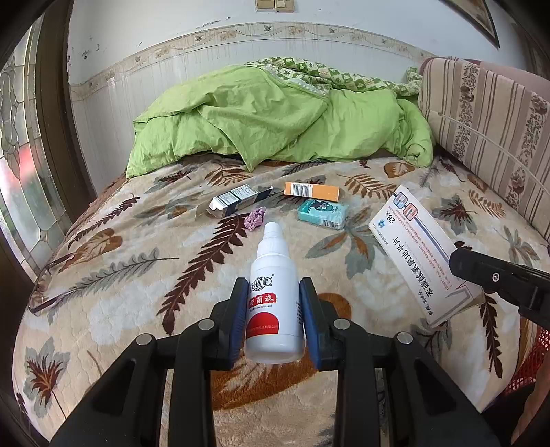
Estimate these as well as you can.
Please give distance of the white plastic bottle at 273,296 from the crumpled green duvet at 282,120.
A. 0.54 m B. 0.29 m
A
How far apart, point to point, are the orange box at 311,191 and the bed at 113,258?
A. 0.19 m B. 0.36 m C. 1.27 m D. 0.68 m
B
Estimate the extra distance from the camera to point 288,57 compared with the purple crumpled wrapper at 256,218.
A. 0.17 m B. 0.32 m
B
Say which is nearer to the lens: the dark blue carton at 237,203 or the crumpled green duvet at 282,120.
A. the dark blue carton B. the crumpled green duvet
A
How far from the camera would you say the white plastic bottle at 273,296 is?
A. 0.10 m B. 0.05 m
A
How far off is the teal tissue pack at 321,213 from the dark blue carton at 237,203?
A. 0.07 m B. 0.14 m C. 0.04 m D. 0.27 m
B
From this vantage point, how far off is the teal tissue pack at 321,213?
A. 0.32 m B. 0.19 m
A
